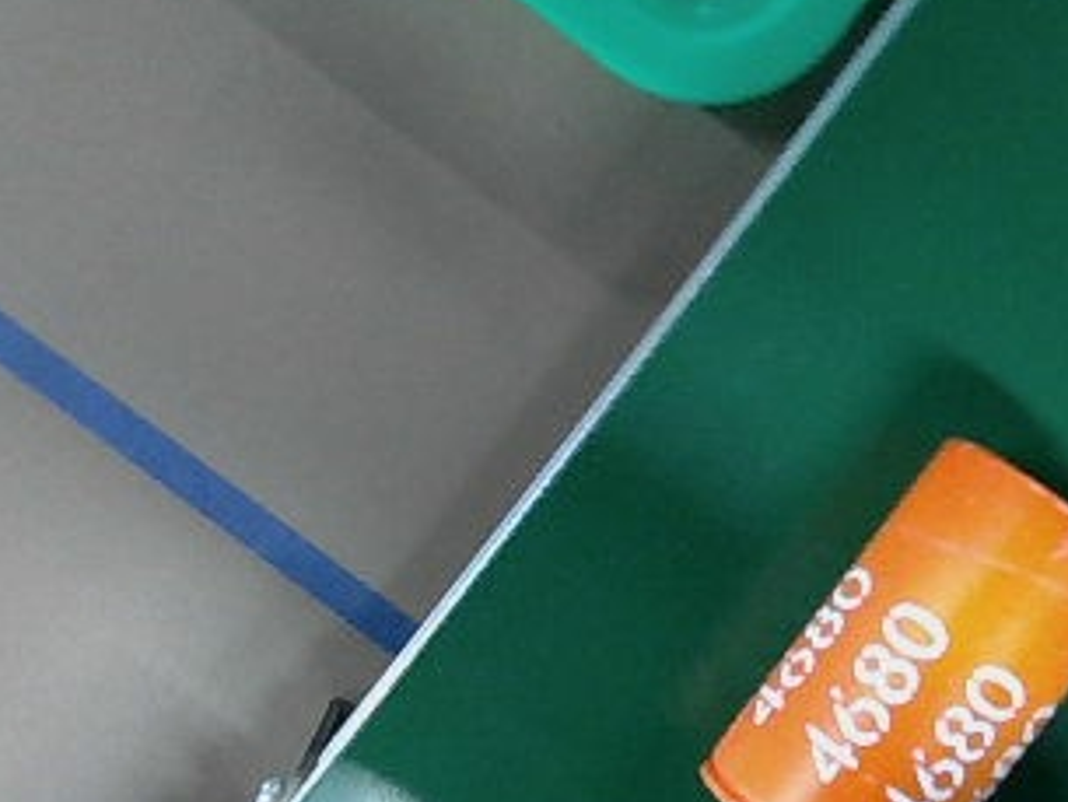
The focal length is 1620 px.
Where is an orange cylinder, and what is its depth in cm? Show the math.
Location: (982, 597)
Endpoints: (825, 603), (1020, 752)
Apparent span = √((1020 - 825)² + (752 - 603)²) = 245 px
Real span ≈ 4.5 cm
Depth = focal length × real span / apparent span = 1620 × 4.5 / 245 = 29.8 cm
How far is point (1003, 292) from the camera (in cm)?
31.0
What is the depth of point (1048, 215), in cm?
30.9
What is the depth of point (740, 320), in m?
0.307
